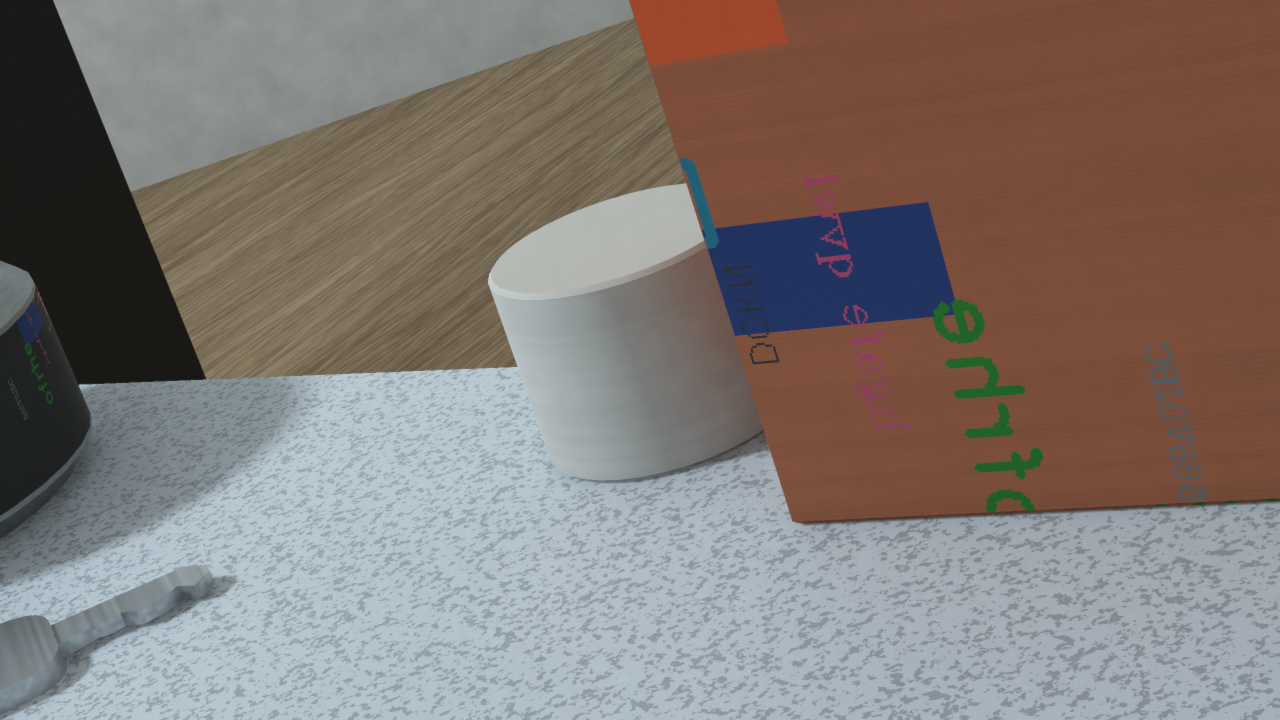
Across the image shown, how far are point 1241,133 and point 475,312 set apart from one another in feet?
7.955

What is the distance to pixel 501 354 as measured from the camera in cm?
250.4

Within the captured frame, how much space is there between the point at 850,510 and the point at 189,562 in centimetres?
11.0

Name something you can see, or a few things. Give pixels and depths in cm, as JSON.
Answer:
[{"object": "cylinder", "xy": [625, 339], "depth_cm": 31.8}]

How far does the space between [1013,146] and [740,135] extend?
0.033 meters

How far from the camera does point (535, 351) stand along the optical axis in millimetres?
325

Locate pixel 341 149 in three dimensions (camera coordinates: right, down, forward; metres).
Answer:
(-0.454, -0.320, 3.565)

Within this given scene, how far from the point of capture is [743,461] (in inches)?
12.69

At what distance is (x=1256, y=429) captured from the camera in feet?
0.864

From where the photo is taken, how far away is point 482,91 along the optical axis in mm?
3633

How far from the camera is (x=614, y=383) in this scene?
321 mm

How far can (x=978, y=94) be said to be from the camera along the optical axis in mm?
260

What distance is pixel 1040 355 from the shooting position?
27.1 centimetres

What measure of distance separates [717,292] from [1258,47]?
97 mm

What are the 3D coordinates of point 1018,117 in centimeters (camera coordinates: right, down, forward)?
(4.2, -2.7, 25.9)

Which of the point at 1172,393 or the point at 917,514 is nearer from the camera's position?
the point at 1172,393

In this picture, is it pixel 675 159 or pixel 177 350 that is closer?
pixel 177 350

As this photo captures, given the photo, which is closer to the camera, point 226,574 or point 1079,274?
point 1079,274
